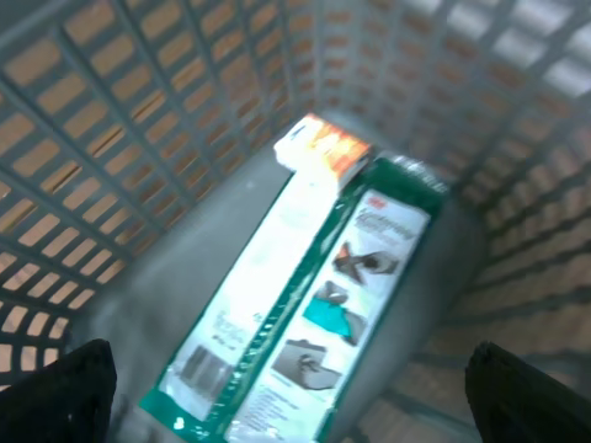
Need depth of the spot at pixel column 84, row 35 from the camera.
a. 70 cm
b. 21 cm
c. 38 cm
-> b.
Depth reading at the spot at pixel column 312, row 406?
a. 65 cm
b. 31 cm
-> b.
Can you estimate how far the spot at pixel column 185, row 133 is from the spot at pixel column 241, row 271?
a. 13 cm
b. 6 cm
c. 19 cm
d. 9 cm
-> a.
